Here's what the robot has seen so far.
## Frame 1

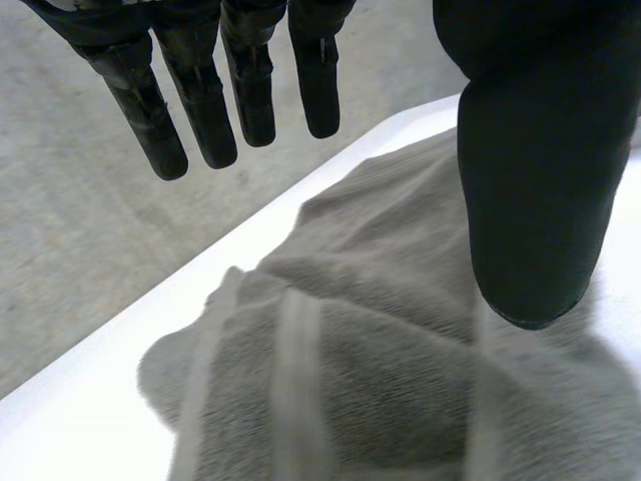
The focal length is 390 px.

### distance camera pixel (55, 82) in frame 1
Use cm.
Somewhere near 59.0 centimeters.

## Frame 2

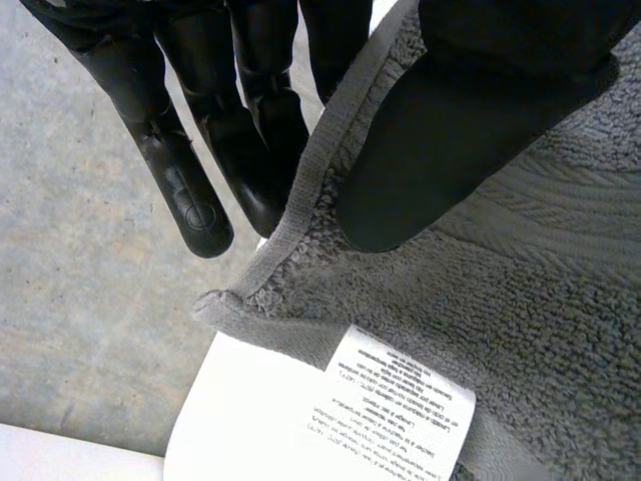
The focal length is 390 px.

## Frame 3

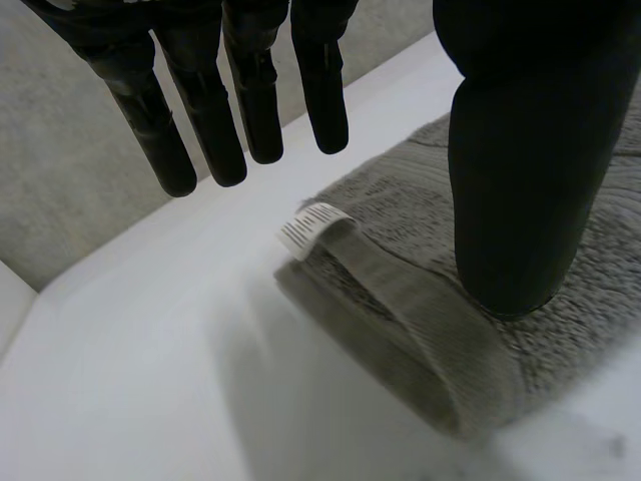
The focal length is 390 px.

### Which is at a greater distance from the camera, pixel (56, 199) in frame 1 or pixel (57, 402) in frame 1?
Pixel (56, 199) in frame 1 lies farther out.

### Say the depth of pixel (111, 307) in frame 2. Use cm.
Roughly 52.2 centimeters.

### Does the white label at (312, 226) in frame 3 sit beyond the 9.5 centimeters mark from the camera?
yes

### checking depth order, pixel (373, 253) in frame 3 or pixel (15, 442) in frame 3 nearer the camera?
Closer: pixel (373, 253) in frame 3

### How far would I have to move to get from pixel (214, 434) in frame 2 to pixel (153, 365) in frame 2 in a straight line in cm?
Around 21.2 centimeters, point to point.

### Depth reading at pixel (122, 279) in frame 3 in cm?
Somewhere near 40.6 centimeters.

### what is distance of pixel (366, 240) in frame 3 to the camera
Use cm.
20.8 centimeters or so.

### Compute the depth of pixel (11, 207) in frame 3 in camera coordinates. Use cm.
Close to 53.2 centimeters.

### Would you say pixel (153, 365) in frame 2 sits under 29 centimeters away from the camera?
no

